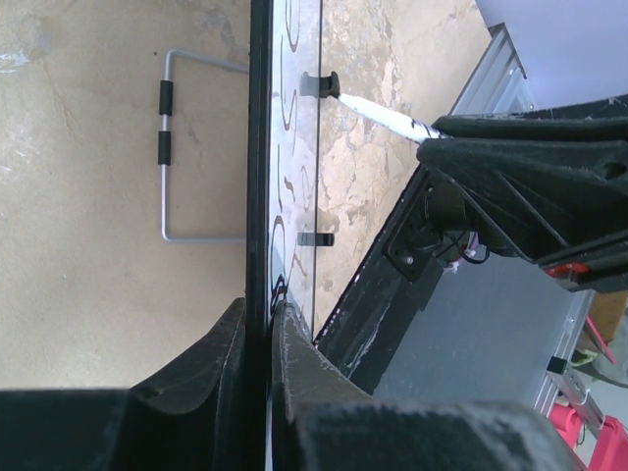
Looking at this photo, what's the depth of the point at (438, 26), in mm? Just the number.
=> 546
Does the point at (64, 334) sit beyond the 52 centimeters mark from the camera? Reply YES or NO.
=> NO
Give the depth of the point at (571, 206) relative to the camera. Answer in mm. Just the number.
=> 191
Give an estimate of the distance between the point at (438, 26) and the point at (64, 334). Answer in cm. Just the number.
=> 54.0
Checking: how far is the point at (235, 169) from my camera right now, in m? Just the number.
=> 0.373
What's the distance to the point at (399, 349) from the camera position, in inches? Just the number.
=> 20.7
